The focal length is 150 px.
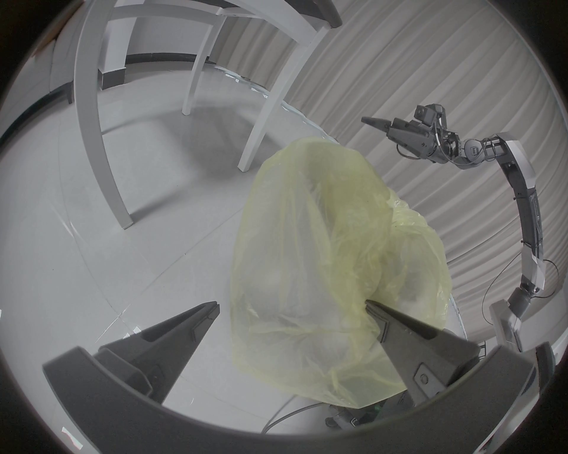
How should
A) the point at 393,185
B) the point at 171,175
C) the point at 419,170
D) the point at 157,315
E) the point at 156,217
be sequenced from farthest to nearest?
the point at 393,185 > the point at 419,170 > the point at 171,175 > the point at 156,217 > the point at 157,315

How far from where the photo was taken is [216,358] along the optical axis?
0.613 feet

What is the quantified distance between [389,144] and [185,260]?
1.396m

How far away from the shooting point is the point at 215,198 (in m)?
0.343

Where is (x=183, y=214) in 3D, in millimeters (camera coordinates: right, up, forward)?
(-208, 26, 284)

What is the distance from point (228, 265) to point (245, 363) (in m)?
0.181

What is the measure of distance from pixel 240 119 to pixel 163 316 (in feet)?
2.552

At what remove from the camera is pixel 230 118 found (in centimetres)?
57.2

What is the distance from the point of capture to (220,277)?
26.4 cm

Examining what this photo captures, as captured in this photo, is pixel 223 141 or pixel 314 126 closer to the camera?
pixel 223 141

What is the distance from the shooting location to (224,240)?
305 millimetres

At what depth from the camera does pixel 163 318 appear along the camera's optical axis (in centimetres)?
18.1

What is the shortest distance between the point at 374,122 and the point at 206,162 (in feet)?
1.408

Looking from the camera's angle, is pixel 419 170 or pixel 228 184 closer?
pixel 228 184

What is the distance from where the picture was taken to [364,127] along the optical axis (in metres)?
0.972

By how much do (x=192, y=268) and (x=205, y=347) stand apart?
5.40 inches

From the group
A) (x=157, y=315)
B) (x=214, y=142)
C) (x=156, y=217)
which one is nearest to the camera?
(x=157, y=315)

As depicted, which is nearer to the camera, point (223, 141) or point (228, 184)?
point (228, 184)

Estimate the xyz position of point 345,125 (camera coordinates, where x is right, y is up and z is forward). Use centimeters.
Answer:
(49.2, 82.0, 104.0)

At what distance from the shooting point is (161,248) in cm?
23.3

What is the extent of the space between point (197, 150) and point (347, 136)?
115.7cm

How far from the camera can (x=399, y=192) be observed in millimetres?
1085

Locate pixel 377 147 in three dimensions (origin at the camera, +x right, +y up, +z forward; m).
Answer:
(0.733, 0.630, 1.004)
